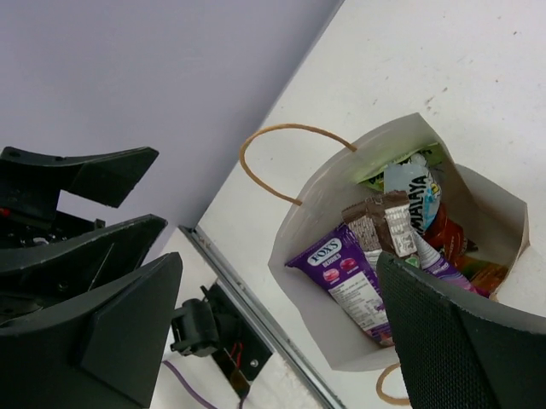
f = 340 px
**Question:** Which side would I find the pale green packet on relative to my fingers, left or right?
**Answer:** right

**Question:** Please estimate how far the pale green packet lies ahead of the gripper tips along its pointing axis. I need it in inches.
**Answer:** 6.4 inches

